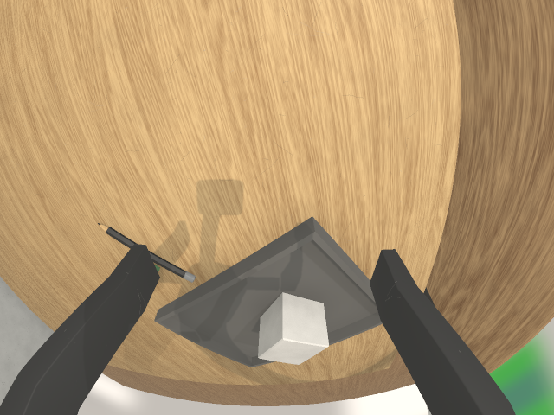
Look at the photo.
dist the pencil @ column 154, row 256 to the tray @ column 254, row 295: 125 mm
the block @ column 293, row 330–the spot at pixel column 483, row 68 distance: 469 mm
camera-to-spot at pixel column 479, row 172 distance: 332 mm
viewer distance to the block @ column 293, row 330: 232 mm
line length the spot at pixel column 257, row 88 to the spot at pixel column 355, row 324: 324 mm
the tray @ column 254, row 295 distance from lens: 275 mm
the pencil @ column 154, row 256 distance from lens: 241 mm
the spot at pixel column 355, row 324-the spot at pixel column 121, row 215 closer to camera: The spot at pixel column 121, row 215
